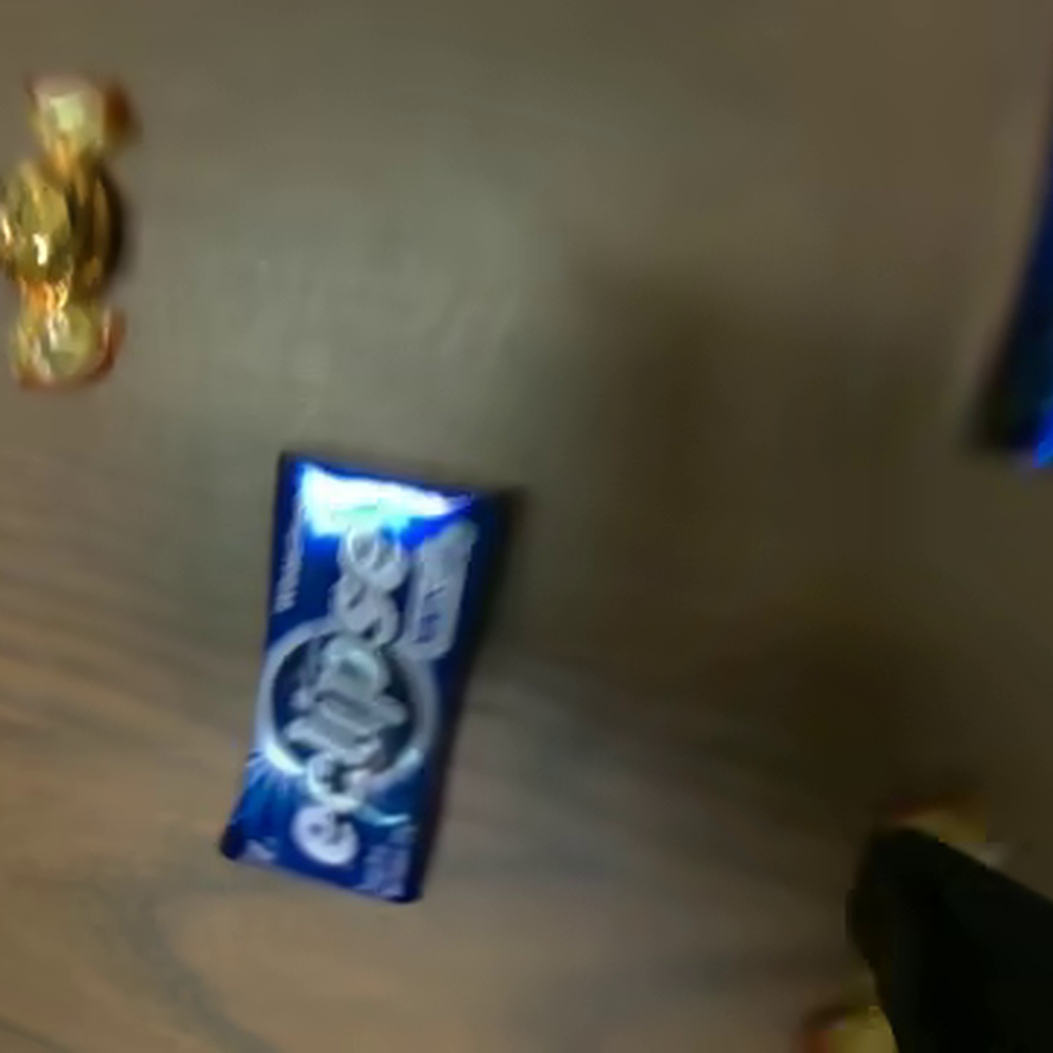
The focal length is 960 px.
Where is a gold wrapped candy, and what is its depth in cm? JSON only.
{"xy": [51, 235], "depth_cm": 19.4}
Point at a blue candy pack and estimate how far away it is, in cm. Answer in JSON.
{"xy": [361, 674], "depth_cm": 18.9}
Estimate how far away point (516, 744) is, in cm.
20.2
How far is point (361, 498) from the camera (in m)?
0.182
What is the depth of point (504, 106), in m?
0.186
